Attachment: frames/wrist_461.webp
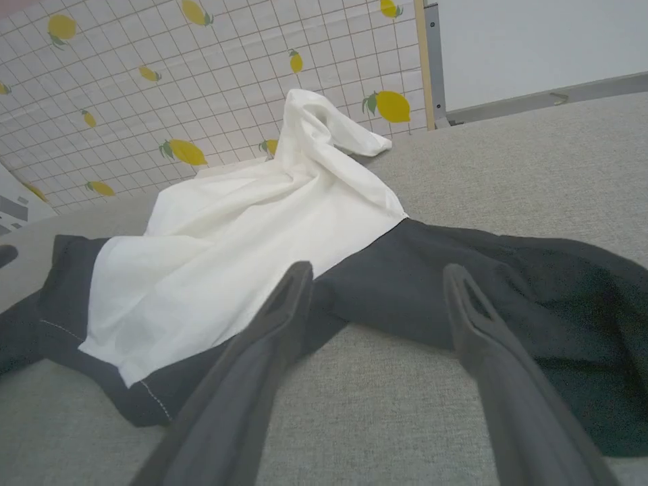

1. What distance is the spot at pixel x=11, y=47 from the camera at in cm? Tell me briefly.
It's roughly 83.3 cm from the lens.
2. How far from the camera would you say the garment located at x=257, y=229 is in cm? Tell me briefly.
That's 27.9 cm.
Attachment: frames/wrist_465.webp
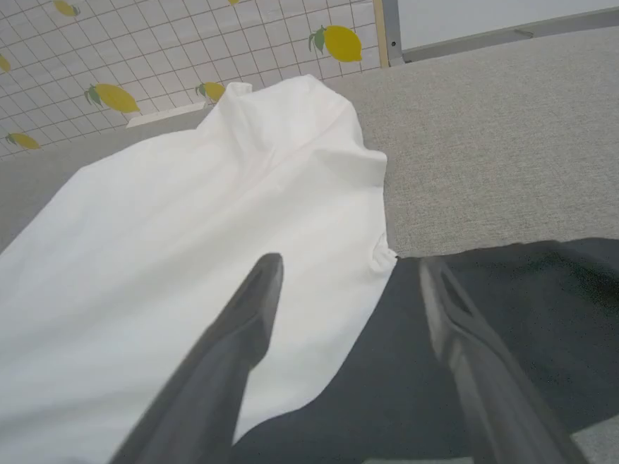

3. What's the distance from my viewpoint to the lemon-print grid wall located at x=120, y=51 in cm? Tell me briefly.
Roughly 83.0 cm.
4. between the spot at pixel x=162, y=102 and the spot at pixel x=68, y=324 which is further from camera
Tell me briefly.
The more distant is the spot at pixel x=162, y=102.
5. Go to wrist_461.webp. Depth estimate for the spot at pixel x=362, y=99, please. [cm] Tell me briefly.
Approximately 83.1 cm.
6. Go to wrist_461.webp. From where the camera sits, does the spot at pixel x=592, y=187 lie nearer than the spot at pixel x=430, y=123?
Yep
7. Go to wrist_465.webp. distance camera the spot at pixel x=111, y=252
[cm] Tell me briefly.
25.0 cm from the camera.
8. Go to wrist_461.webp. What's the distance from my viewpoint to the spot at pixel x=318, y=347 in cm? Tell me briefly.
It's about 20.8 cm away.
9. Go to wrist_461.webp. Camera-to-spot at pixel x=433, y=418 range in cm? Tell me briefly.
Estimated at 15.9 cm.
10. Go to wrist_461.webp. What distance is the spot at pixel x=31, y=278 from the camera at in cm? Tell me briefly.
Close to 38.8 cm.
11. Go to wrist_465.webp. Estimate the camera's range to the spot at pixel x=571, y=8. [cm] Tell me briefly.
I'd say 88.2 cm.
